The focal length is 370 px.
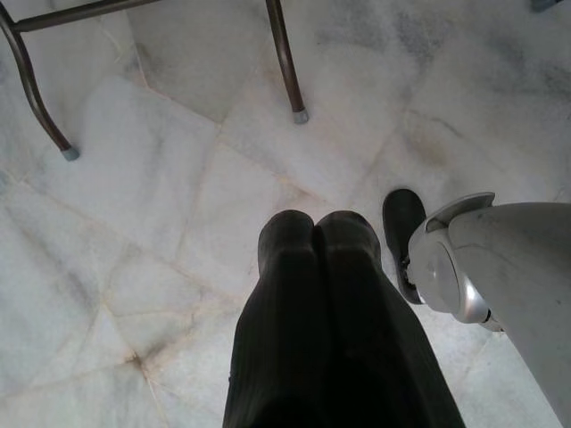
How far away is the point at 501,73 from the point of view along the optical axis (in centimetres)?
59.0

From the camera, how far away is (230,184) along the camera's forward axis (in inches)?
26.36

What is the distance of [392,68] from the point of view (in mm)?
615

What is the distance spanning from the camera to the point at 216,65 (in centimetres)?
66.2

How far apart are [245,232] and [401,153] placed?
0.303 meters

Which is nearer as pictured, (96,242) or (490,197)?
(490,197)

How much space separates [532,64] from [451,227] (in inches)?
19.39

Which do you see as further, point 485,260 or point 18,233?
point 18,233

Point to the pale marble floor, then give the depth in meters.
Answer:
(178,222), 0.692 meters

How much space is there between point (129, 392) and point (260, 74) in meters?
0.669

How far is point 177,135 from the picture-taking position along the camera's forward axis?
2.237 ft

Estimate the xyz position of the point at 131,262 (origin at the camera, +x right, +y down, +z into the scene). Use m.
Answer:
(-0.306, 0.095, 0.717)

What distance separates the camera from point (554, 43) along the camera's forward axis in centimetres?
57.6

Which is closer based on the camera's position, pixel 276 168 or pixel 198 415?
pixel 276 168

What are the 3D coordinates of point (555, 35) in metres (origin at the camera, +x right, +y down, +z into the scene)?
(0.411, -0.276, 0.576)

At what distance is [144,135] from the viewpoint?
69.4 centimetres

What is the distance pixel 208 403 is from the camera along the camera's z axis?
71.1 centimetres

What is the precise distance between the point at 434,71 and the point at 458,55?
0.144 feet
